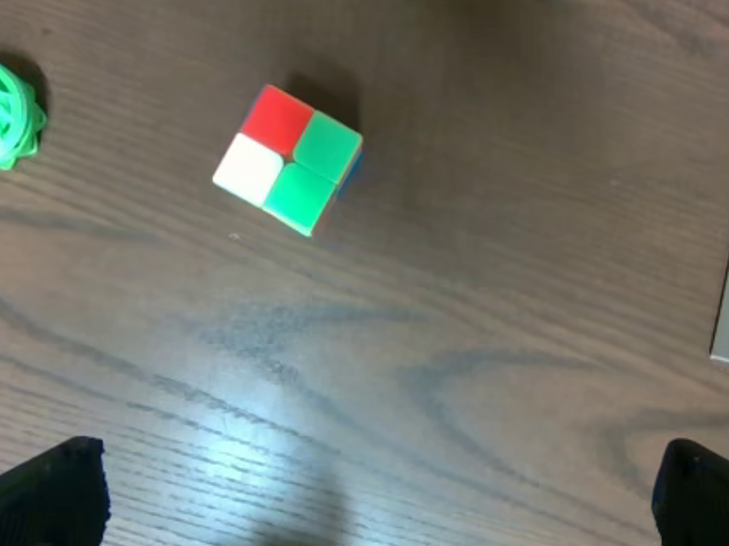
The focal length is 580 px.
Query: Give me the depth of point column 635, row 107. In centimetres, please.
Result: 31.0 centimetres
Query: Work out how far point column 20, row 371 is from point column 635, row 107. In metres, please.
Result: 0.355 metres
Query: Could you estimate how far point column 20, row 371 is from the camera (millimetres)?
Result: 298 millimetres
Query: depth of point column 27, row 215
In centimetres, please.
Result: 29.5 centimetres
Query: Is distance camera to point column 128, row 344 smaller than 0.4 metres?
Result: yes
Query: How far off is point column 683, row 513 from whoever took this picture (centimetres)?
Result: 8.6 centimetres
